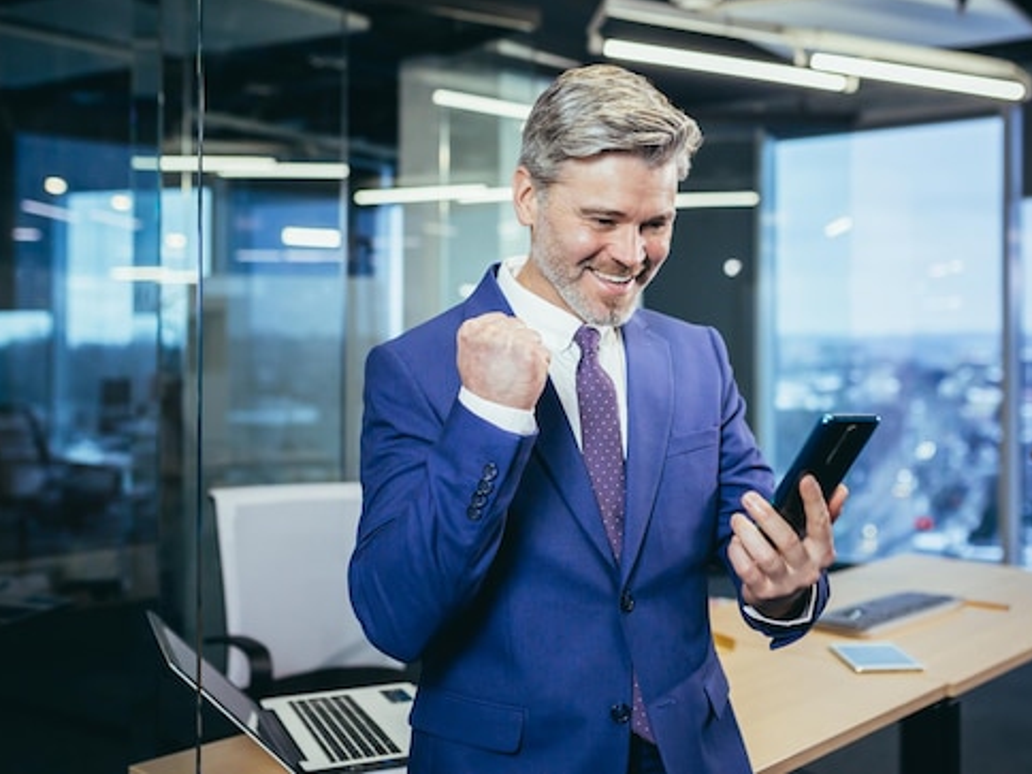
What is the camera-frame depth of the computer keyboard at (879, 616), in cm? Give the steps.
Edge pixels: (821, 631), (947, 594)
True span parallel to the image plane ≈ 33.7 cm
Apparent span = √((947 − 821)² + (631 − 594)²) = 131 px
Focal length ≈ 1120 px
Distance from the camera = focal length × true span / apparent span = 1120 × 33.7 / 131 = 288.1 cm
